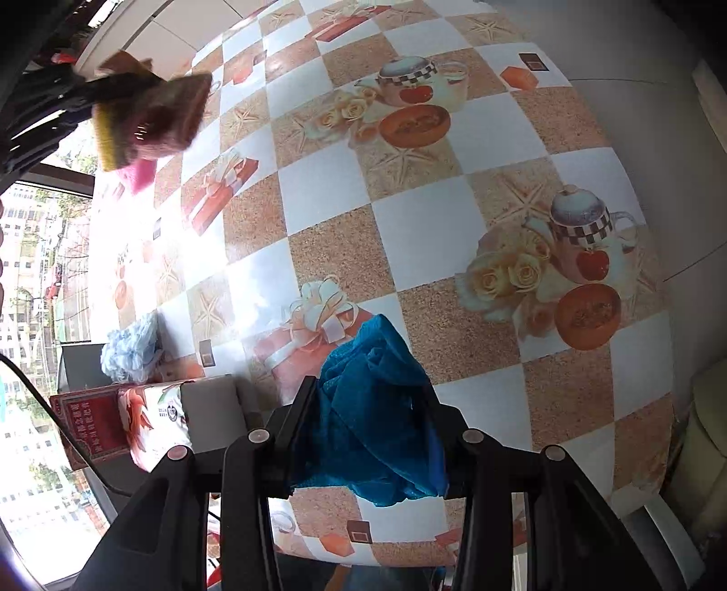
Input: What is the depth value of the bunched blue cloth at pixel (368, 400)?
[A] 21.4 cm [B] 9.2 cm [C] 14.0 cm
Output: [B] 9.2 cm
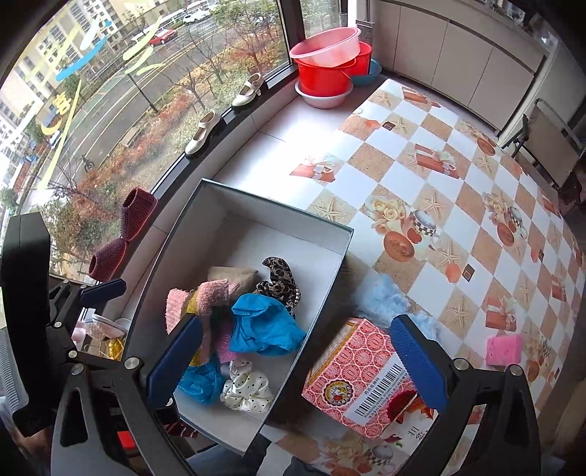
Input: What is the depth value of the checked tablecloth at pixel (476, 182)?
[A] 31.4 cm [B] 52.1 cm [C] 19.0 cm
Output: [A] 31.4 cm
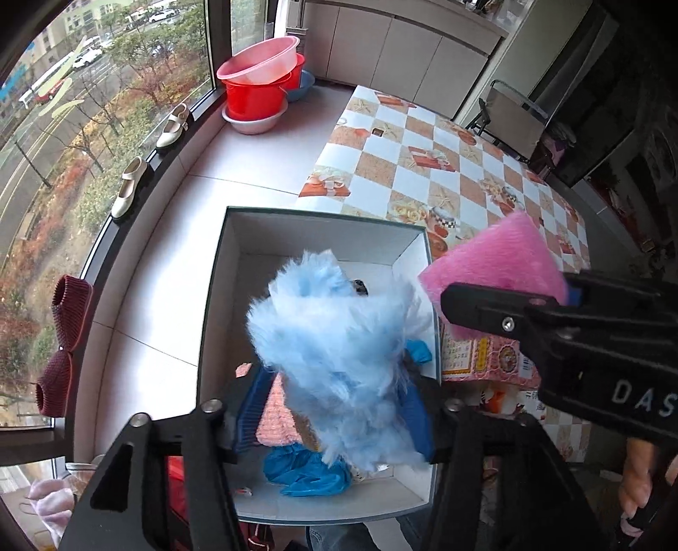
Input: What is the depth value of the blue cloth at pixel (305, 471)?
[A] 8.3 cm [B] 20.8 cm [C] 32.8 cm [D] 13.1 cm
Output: [B] 20.8 cm
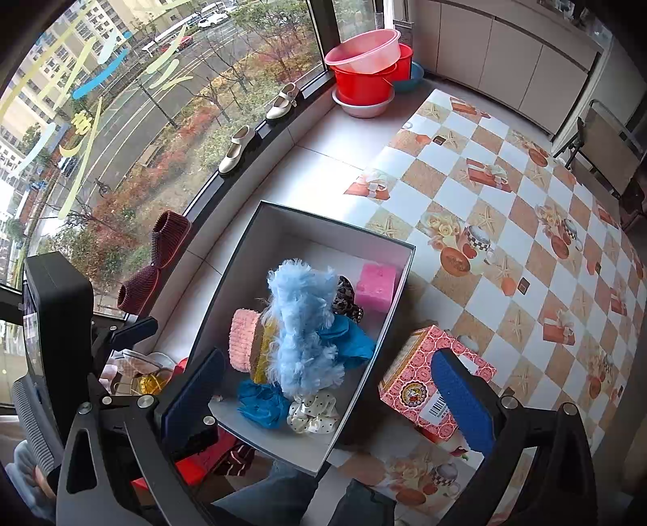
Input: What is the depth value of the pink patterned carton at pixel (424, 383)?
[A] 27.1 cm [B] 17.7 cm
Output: [B] 17.7 cm
